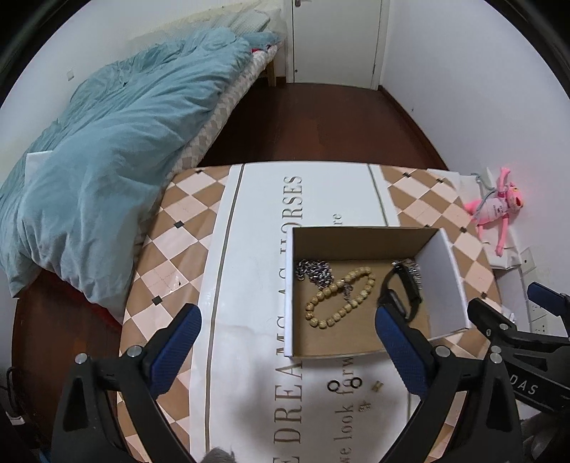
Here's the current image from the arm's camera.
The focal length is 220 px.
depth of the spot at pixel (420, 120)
113.1 centimetres or so.
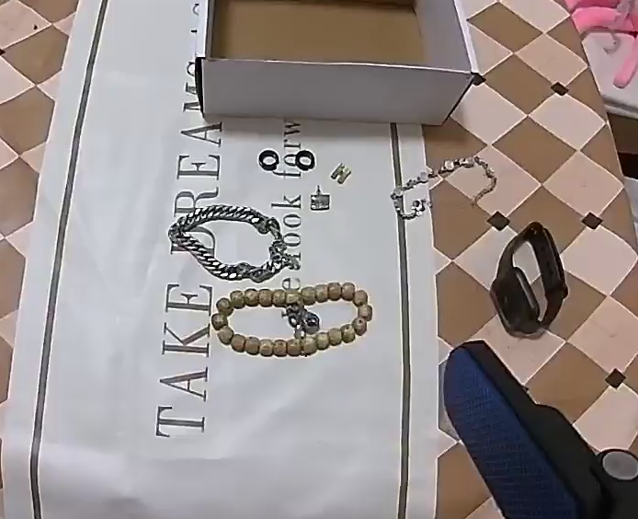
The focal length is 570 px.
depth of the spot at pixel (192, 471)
31.2 centimetres or so.
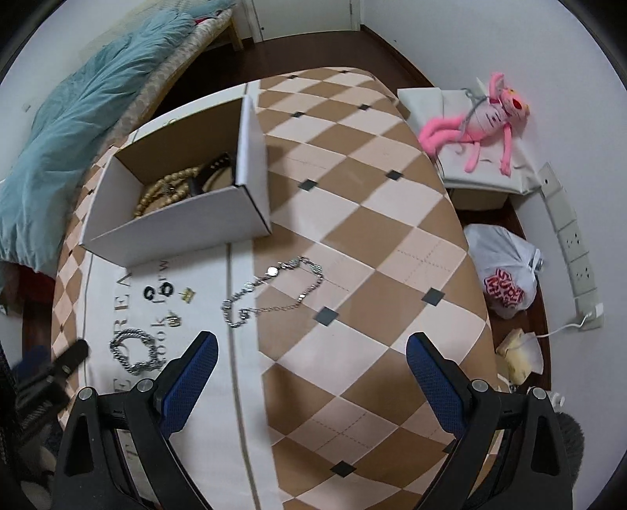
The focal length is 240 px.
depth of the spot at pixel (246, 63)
119.9 centimetres or so.
